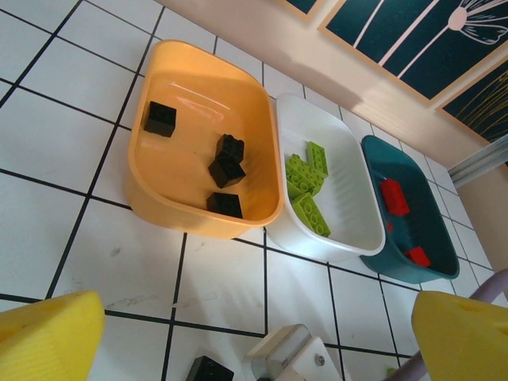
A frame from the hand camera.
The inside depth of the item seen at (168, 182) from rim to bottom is 6 cm.
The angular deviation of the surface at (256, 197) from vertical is 8°.
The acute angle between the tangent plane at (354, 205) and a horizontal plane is 84°.
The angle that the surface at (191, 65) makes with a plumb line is 7°.
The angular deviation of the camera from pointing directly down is 46°.
